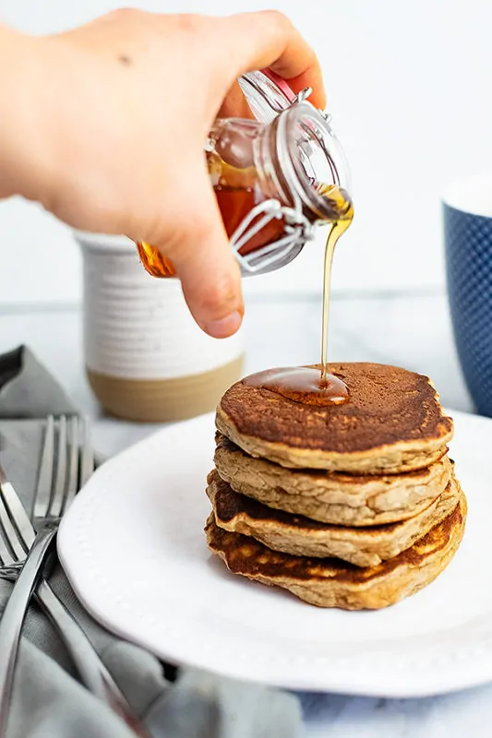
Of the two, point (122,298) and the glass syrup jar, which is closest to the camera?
the glass syrup jar
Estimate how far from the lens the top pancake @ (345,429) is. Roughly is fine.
57 centimeters
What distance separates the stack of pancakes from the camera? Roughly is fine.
56 centimeters
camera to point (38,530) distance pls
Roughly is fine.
64 centimeters
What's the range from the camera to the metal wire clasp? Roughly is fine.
55 centimeters
